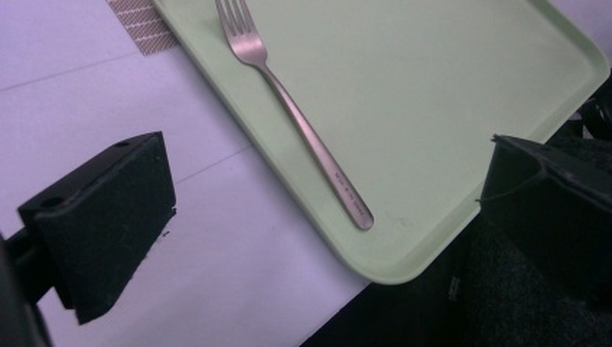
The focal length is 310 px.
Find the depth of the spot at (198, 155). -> Depth: 18.2 cm.
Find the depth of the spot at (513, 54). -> Depth: 30.4 cm.
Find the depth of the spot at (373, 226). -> Depth: 19.0 cm.
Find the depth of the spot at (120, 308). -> Depth: 14.2 cm.
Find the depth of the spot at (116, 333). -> Depth: 13.8 cm.
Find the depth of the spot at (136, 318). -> Depth: 14.2 cm.
